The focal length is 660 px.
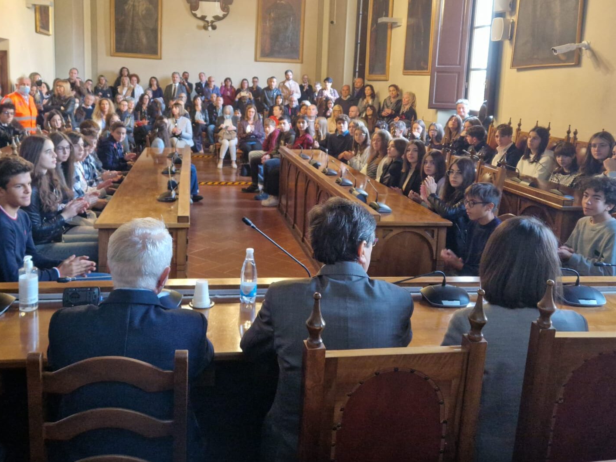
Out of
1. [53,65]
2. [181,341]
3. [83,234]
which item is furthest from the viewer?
[53,65]

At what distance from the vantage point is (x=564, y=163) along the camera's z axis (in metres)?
5.99

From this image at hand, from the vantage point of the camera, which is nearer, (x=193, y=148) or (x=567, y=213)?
(x=567, y=213)

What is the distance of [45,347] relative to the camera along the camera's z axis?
6.24 feet

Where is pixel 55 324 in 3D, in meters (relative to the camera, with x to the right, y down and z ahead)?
(-0.65, 0.24, 1.66)

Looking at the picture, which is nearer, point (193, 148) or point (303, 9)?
point (193, 148)

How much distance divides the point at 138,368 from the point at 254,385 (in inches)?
39.3

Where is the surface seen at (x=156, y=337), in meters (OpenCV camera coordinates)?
(-0.39, 0.27, 1.66)

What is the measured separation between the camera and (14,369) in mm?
2114

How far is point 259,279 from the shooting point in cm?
256

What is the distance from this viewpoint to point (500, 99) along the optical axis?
29.4 feet

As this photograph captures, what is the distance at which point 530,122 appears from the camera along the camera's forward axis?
319 inches

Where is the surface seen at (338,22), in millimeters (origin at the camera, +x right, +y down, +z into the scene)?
(692, -4767, 14993)

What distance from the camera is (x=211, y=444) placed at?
2.44 m

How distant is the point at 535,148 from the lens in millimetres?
6792

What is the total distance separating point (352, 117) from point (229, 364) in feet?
35.0

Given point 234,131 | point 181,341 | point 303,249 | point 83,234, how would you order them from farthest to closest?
1. point 234,131
2. point 303,249
3. point 83,234
4. point 181,341

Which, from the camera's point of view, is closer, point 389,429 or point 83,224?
point 389,429

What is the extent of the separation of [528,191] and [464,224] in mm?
1010

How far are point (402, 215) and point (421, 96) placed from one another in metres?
7.90

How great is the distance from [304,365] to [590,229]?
2.68 metres

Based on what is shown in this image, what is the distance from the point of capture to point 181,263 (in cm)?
379

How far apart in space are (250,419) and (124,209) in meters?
2.09
